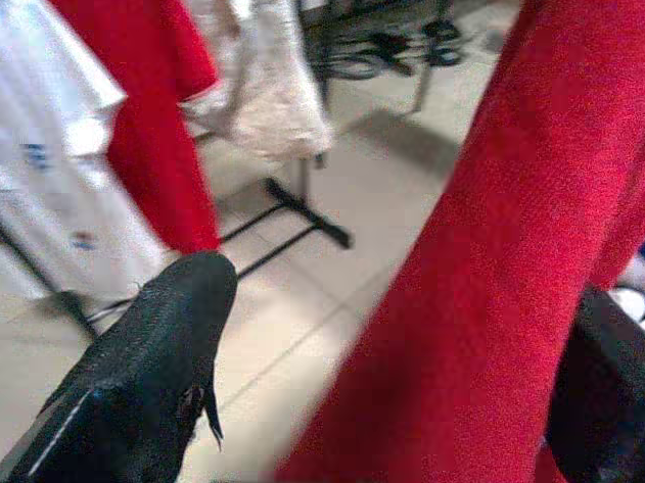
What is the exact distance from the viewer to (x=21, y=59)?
510mm

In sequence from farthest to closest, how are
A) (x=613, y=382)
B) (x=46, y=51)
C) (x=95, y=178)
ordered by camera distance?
1. (x=95, y=178)
2. (x=46, y=51)
3. (x=613, y=382)

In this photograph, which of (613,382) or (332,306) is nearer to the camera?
(613,382)

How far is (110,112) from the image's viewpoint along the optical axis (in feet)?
1.89

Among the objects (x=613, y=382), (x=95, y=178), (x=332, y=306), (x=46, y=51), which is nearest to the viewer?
(x=613, y=382)

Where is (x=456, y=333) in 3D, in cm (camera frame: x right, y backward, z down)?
(2.3, -7.2, 1.6)

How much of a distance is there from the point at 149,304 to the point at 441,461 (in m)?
0.06

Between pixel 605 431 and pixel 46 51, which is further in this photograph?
pixel 46 51

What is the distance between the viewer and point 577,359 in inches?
2.56

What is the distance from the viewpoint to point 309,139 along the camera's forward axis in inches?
32.89

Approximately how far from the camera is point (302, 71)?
2.489 feet

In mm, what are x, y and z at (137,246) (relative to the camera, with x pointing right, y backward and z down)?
(-345, -775, 10)

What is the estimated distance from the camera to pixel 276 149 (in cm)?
85.3

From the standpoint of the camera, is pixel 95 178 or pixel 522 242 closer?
pixel 522 242

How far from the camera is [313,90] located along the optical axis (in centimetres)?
78.9

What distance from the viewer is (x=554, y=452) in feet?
0.22

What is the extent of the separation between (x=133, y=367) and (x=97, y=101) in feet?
1.98

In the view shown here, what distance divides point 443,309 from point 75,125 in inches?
25.10

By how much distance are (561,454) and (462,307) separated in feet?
0.09

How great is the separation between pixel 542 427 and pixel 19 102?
691 millimetres

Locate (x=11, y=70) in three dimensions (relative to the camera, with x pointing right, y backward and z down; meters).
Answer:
(-0.390, -0.523, -0.215)

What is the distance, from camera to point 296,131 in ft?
2.71
